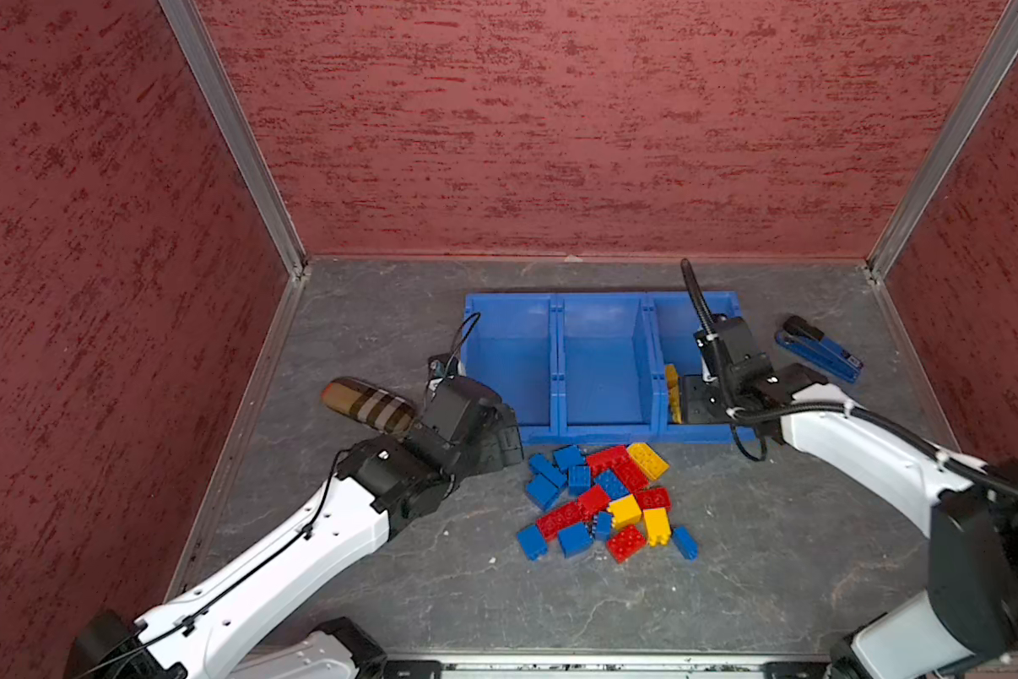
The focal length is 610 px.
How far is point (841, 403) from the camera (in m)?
0.591
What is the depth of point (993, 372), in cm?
95.4
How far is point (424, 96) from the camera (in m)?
0.989
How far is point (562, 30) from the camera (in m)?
0.898
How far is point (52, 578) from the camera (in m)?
0.686
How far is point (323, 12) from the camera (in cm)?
88.6
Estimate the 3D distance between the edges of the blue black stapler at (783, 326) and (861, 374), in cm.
15.0
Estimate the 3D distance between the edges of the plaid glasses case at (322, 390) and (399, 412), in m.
0.140
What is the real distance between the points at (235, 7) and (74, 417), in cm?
60.0
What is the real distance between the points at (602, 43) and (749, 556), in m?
0.778
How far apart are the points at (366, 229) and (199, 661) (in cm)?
92.0
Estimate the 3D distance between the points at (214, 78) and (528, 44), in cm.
49.4
